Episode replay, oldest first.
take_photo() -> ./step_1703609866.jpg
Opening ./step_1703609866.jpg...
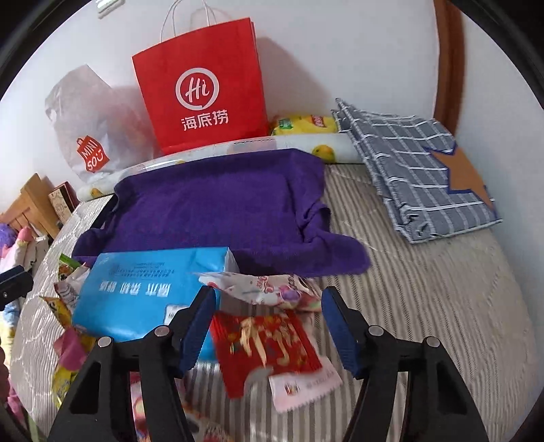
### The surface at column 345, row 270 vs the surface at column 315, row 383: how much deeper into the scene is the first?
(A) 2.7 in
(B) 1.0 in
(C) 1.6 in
(A)

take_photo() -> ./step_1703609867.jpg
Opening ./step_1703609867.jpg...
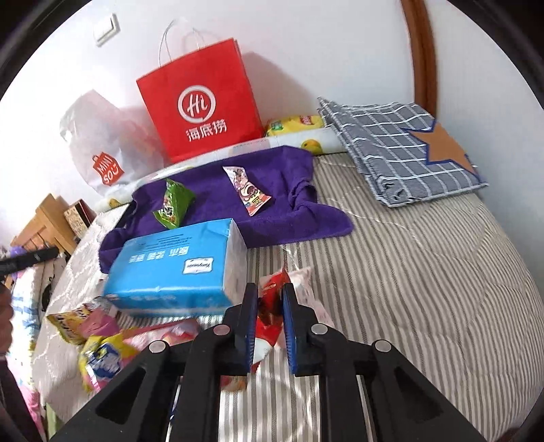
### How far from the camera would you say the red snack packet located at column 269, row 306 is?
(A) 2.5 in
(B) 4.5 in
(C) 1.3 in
(B)

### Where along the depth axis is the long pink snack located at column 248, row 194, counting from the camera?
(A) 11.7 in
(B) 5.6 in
(A)

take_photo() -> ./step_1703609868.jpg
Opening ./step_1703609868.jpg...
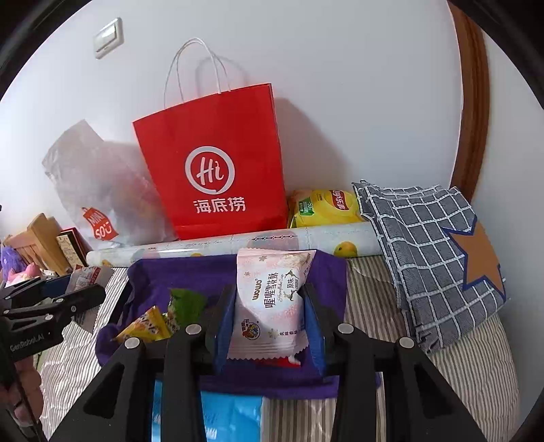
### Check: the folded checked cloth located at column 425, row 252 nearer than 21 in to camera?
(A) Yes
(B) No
(A)

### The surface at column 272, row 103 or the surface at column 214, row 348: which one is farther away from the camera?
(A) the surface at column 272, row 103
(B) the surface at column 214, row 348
(A)

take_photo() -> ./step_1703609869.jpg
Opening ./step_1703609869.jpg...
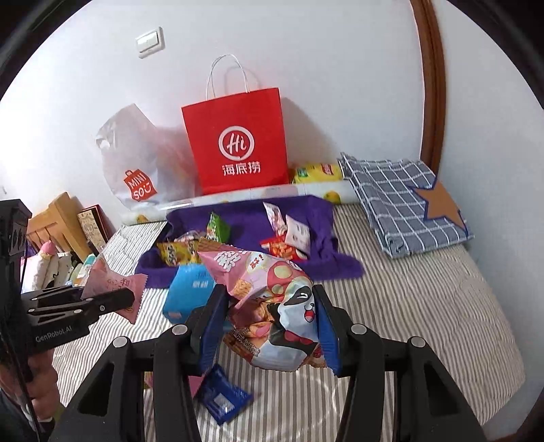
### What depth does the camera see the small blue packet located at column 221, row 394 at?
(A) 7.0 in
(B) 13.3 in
(A)

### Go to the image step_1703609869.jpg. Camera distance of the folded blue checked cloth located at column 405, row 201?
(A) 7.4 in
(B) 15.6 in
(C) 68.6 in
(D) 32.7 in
(B)

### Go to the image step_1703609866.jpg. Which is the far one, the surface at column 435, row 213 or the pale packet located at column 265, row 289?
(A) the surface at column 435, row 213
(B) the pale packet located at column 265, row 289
(A)

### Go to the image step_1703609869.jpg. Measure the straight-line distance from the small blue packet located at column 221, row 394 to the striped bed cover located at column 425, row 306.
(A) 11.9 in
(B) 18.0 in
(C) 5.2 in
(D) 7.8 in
(A)

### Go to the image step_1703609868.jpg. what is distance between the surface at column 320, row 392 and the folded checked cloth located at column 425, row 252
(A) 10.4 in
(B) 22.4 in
(A)

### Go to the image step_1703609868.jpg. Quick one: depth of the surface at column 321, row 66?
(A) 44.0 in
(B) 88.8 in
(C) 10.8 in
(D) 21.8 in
(C)

